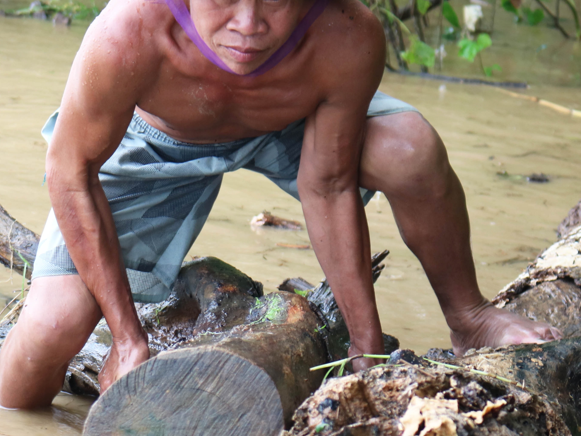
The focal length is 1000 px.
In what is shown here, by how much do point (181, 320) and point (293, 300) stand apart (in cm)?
53

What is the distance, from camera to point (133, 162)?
2.65 meters

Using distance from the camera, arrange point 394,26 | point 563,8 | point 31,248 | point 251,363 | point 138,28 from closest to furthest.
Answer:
point 251,363
point 138,28
point 31,248
point 394,26
point 563,8

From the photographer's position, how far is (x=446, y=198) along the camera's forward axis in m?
2.61

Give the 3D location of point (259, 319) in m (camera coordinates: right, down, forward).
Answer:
(-0.07, 0.23, 2.34)

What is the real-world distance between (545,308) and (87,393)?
1.30m

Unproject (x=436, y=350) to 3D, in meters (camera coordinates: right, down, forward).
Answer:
(0.31, 0.28, 2.19)

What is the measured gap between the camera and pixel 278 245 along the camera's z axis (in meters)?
3.76

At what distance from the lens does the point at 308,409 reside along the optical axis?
167 cm

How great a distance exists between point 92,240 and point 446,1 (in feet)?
14.8

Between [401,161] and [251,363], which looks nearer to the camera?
[251,363]

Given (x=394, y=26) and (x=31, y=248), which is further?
(x=394, y=26)

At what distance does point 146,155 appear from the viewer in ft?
8.70

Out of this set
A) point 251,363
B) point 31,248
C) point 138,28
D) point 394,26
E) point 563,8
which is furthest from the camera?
point 563,8

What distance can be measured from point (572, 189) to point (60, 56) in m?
3.16

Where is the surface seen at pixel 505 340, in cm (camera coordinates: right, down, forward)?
(55, 31, 265)

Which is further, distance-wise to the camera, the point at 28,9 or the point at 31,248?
the point at 28,9

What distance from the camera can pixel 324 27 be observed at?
231cm

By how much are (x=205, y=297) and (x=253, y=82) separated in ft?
2.11

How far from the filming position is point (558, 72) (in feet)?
22.6

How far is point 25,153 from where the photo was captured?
432 centimetres

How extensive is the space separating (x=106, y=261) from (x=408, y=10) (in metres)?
4.41

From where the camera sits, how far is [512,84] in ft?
21.0
